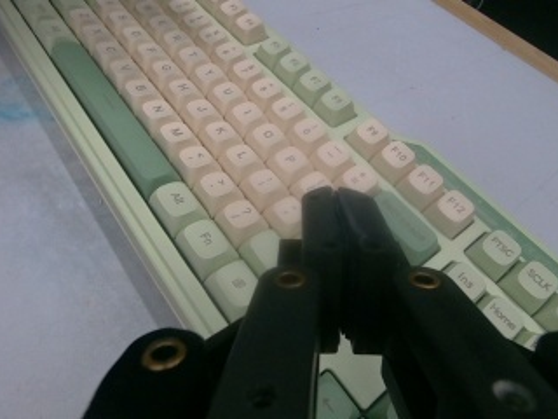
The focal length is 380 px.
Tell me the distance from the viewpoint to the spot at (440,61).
It's 328 millimeters away.
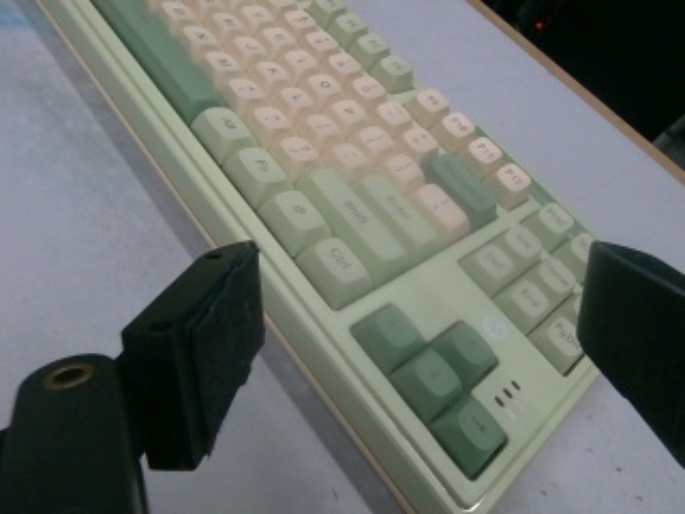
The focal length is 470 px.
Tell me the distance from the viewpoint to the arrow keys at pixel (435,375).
It's 139 millimeters away.
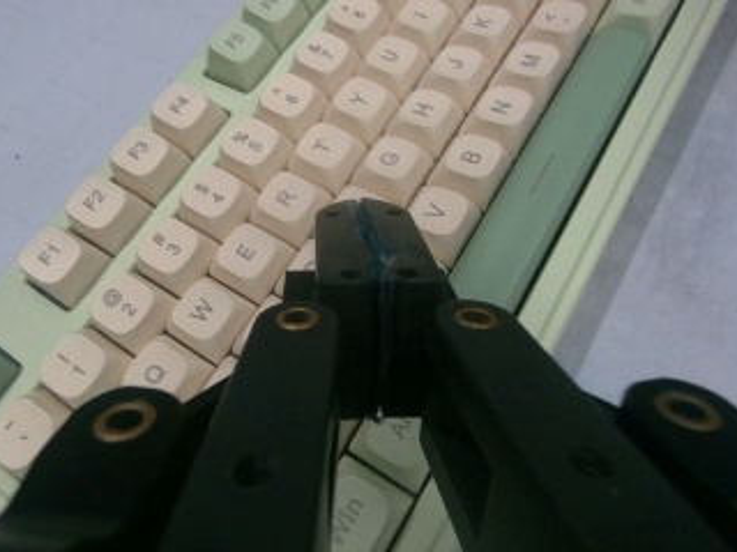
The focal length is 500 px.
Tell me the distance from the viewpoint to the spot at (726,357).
It's 134 millimeters away.
